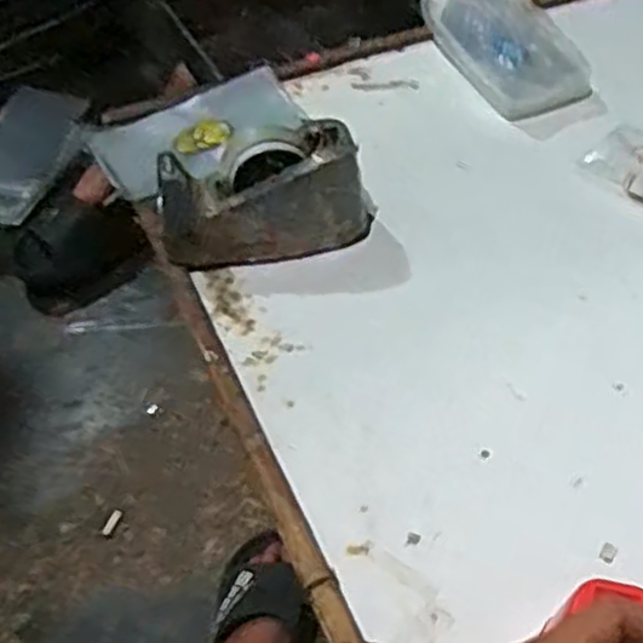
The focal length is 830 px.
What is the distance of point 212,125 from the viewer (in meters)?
1.00

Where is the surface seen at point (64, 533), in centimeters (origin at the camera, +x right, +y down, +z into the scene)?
(-29.8, 25.0, 98.8)

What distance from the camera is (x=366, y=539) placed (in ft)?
2.21

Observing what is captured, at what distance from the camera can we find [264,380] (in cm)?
77.8

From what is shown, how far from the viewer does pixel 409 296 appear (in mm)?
830

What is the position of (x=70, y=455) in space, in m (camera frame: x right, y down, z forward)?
(-0.305, 0.168, 1.048)

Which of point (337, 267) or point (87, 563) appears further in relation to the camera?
point (87, 563)

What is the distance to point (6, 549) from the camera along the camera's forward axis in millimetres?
980

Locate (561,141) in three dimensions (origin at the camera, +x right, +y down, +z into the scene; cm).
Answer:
(28.0, -20.9, 95.6)

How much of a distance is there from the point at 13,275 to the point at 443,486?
776 mm

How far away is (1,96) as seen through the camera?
1428mm

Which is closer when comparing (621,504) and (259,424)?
(621,504)

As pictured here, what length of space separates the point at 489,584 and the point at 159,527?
18.76 inches

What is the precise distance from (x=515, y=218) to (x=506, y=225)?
1.4 centimetres

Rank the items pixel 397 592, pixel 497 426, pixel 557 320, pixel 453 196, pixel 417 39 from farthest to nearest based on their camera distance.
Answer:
1. pixel 417 39
2. pixel 453 196
3. pixel 557 320
4. pixel 497 426
5. pixel 397 592

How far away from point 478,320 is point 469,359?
4.9 centimetres

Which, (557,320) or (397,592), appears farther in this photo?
(557,320)

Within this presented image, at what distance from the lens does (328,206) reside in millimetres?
847

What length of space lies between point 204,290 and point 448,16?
0.48 m

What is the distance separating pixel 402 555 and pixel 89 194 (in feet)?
2.62

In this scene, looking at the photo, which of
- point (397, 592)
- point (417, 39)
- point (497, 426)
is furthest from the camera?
point (417, 39)

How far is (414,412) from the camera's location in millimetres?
751

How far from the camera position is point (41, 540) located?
98.4 cm
